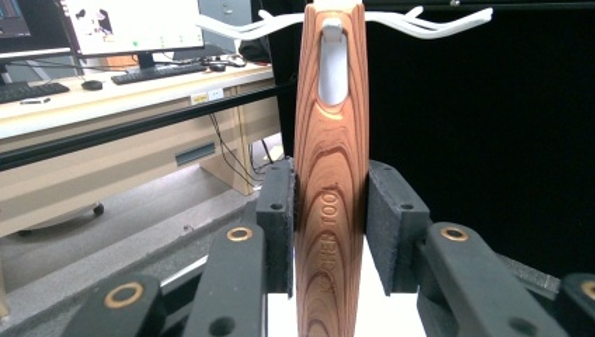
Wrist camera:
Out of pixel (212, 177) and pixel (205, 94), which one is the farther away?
Pixel (212, 177) sits farther back.
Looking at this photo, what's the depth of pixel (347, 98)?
Its depth is about 0.3 ft.
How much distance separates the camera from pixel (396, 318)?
Roughly 1.5 ft.
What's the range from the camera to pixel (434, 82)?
3.4 ft.
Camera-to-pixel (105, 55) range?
About 4.8 ft.
